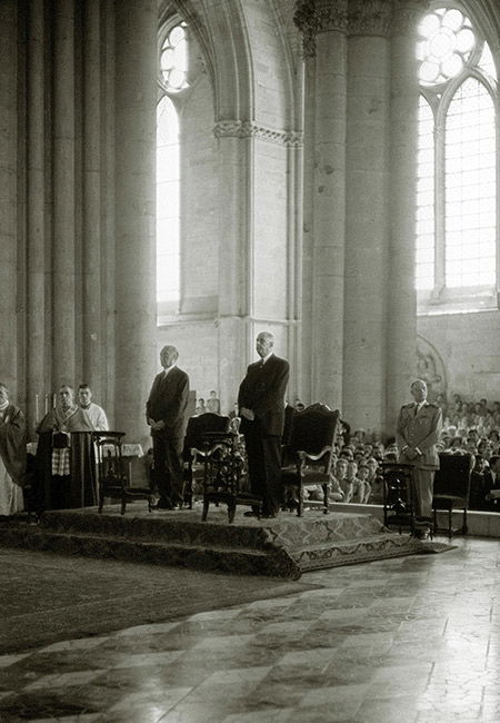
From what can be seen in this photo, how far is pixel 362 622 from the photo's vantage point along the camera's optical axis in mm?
6996

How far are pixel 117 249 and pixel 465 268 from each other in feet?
37.3

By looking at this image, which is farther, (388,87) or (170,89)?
(170,89)

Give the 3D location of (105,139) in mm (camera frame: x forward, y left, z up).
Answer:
(14734, 1913, 2924)

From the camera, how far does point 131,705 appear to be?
16.5 feet

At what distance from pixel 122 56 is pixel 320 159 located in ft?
11.0

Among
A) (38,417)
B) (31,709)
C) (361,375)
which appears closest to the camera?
(31,709)

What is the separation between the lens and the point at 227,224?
25141mm

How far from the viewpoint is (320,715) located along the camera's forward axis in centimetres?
488

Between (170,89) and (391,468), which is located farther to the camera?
(170,89)

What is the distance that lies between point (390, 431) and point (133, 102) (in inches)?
231

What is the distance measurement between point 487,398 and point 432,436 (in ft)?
40.1

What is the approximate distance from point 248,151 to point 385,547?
1618 centimetres

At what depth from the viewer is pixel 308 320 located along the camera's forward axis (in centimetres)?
1675

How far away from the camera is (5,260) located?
1345 centimetres

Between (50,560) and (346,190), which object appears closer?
(50,560)

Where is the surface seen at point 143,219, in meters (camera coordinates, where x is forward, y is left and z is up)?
(14.68, 1.39, 1.86)

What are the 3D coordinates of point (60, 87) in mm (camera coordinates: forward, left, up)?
(14211, 2410, 3484)

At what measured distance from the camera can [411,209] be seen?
16.4 metres

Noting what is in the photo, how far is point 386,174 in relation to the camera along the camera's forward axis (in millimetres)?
16438

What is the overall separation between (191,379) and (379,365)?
10.5 meters

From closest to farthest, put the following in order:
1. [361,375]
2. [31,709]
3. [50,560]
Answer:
[31,709] < [50,560] < [361,375]

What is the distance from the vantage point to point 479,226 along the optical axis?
945 inches
